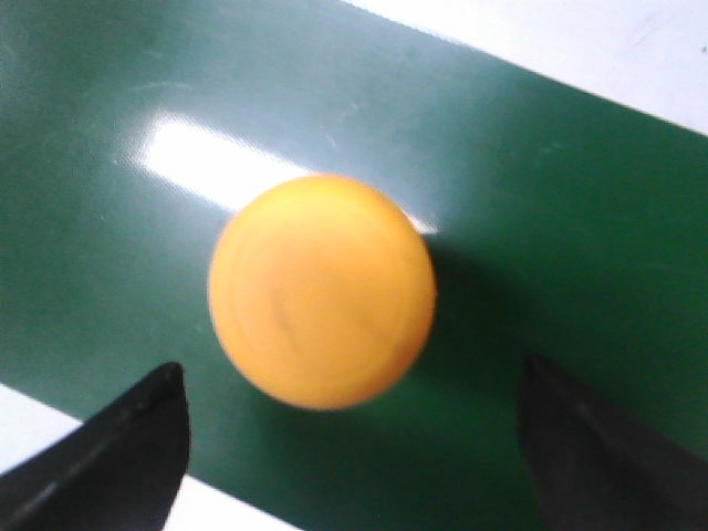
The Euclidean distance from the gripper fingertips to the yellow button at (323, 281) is 35 millimetres.
